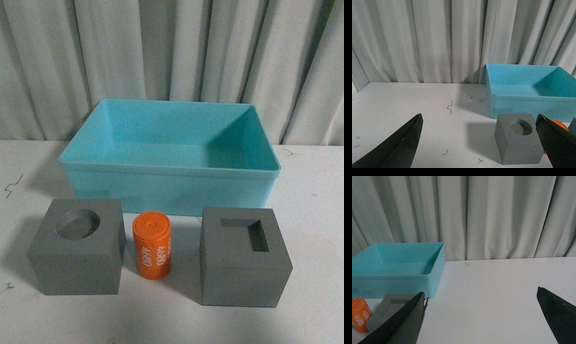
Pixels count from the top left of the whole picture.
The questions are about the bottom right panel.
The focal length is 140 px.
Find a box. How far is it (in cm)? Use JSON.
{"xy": [397, 271], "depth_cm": 59.4}
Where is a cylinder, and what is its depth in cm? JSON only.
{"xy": [359, 314], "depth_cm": 33.0}
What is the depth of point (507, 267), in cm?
60.1
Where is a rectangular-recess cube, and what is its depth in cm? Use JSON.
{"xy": [388, 307], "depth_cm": 33.8}
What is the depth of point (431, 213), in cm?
52.8
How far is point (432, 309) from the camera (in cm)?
41.7
